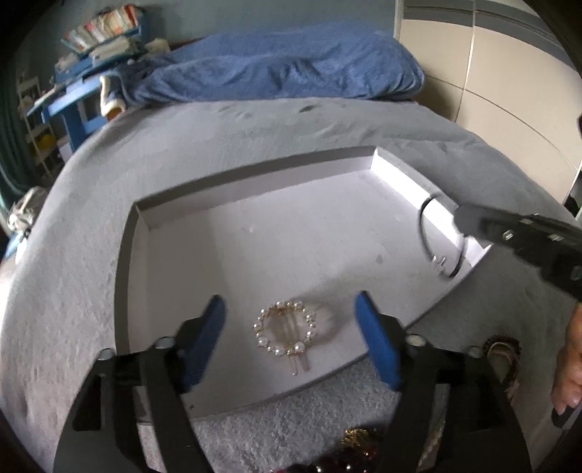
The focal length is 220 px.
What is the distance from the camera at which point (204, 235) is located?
0.193 meters

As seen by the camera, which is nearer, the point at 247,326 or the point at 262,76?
the point at 247,326

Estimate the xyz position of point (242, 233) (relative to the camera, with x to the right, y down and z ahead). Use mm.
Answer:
(-43, -6, 196)

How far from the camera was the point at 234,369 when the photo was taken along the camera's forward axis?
0.117 meters

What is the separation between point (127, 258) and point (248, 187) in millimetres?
136

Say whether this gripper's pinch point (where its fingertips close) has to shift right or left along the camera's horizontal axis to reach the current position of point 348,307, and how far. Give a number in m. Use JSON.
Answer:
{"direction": "right", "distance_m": 0.040}

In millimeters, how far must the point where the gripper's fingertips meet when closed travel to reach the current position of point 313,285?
35

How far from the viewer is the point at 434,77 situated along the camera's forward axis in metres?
1.020

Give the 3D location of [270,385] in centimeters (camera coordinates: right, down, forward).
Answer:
(-1.2, 8.5, 11.2)

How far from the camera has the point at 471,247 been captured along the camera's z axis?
0.168 metres

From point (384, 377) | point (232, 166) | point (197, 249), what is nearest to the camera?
point (384, 377)

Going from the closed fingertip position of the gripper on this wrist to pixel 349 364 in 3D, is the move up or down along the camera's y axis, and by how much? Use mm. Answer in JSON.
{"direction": "down", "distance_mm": 40}

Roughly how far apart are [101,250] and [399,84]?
1036 mm

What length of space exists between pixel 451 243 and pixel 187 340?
0.793 feet

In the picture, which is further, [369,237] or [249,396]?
[369,237]

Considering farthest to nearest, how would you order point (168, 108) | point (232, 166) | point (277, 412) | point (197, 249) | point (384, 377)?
1. point (168, 108)
2. point (232, 166)
3. point (197, 249)
4. point (277, 412)
5. point (384, 377)

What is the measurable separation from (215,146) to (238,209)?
0.638 feet

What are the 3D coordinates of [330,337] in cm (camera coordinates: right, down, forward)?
(2.5, 6.2, 13.4)

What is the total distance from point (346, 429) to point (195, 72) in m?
1.006

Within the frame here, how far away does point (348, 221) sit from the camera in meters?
0.208

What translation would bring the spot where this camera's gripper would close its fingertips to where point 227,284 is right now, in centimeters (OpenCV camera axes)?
(-4.7, -0.2, 3.0)

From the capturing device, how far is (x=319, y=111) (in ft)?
1.630

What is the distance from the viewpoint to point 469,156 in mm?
384

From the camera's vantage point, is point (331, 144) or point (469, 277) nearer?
point (469, 277)

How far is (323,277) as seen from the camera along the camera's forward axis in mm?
167

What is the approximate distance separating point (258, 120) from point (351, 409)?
50.2 cm

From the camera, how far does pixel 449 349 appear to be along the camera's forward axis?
0.392 ft
